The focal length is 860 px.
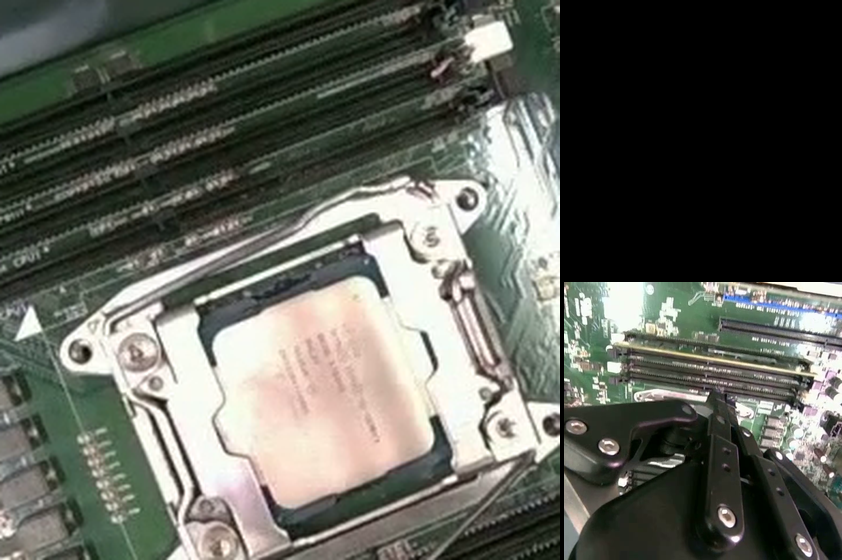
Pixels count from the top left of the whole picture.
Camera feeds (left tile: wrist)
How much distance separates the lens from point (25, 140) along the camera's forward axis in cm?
19.0

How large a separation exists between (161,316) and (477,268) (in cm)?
7.3

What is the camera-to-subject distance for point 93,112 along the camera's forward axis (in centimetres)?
19.1

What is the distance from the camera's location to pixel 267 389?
0.607ft

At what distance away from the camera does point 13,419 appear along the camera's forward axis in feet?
0.620

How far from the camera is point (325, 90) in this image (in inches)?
7.71

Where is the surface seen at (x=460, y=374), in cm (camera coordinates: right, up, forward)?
(4.0, -2.1, 18.8)

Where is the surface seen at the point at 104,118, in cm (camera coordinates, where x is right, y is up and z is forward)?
(-3.9, 3.6, 19.3)

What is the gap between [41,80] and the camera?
0.193 m

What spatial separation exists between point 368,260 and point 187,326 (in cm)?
4.2

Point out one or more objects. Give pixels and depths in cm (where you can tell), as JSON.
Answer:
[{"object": "thin springy wire lever", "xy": [442, 546]}, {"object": "cpu cover", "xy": [473, 318], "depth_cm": 18.9}]

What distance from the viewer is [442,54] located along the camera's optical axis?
189mm

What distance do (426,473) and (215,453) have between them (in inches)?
1.86

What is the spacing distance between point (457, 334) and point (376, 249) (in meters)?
0.026

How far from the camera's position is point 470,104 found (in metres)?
0.185
